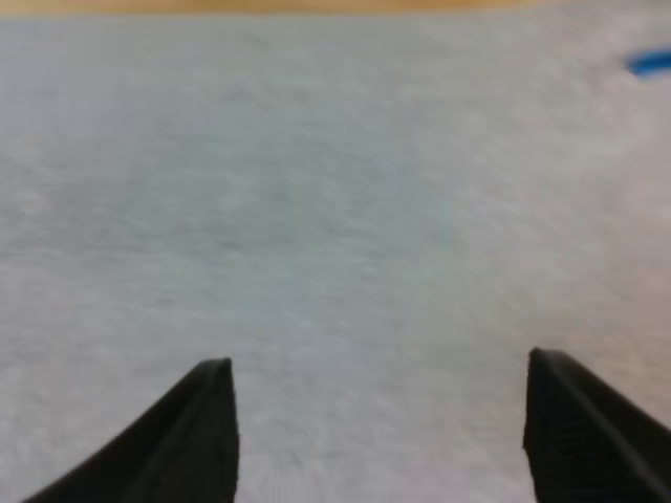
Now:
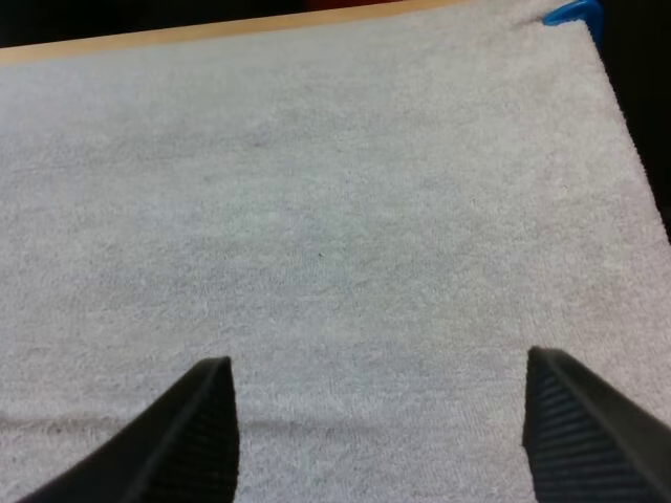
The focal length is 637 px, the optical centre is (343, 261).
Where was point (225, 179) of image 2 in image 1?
[191, 319]
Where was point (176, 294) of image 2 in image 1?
out of view
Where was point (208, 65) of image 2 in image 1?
[168, 75]
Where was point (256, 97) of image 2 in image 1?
[234, 159]
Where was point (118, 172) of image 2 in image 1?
[49, 276]
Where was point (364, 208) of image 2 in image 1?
[370, 412]
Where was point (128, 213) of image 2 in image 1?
[63, 360]
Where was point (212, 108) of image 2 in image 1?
[174, 169]
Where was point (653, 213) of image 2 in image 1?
out of view
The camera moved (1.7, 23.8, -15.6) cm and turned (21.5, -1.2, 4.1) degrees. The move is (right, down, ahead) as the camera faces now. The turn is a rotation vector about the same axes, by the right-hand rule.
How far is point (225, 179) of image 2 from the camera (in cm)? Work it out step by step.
In image 1: (191, 319)
Lens distortion: small
Without the rotation = (191, 319) rotated by (-21.5, 1.2, -4.1) degrees = (202, 592)
Disparity in y = 592 − 179 = 413 px
Pixels from centre = 592 − 261 = 331 px
Depth = (focal length × move down − pixels from centre × move ahead) ÷ disparity = (637 × 23.8 − 331 × (-15.6)) ÷ 413 = (15160.6 − (-5163.6)) ÷ 413 = 20324.2 ÷ 413 = 49.2 cm
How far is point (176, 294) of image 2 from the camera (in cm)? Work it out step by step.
In image 1: out of view, so can't triangulate
Depth by eye ≈ 41.9 cm
